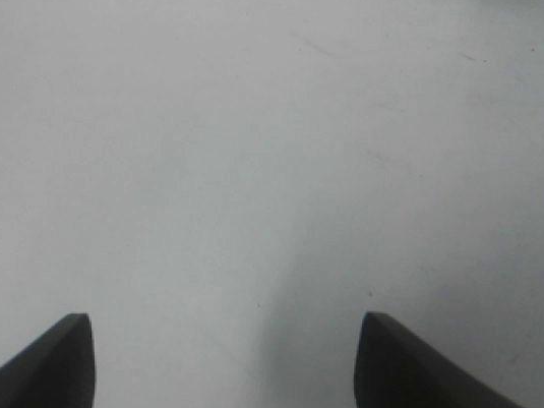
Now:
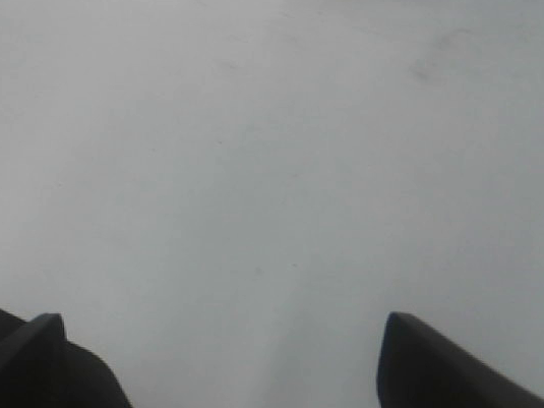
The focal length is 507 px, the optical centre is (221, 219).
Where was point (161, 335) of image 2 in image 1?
out of view
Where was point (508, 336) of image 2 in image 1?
out of view
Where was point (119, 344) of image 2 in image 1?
out of view
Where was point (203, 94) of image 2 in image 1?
[334, 217]
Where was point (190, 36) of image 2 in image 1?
[306, 116]
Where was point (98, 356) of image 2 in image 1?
out of view
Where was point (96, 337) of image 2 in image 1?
out of view
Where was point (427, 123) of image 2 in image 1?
out of view
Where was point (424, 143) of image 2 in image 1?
out of view
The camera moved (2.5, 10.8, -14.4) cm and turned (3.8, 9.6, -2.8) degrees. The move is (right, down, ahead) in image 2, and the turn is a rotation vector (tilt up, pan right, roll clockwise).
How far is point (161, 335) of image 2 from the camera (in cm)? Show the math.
Same point in image 1: out of view, so can't triangulate
Estimated depth ≈ 33.2 cm
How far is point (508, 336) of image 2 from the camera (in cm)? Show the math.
Same point in image 1: out of view, so can't triangulate
Estimated depth ≈ 32.4 cm
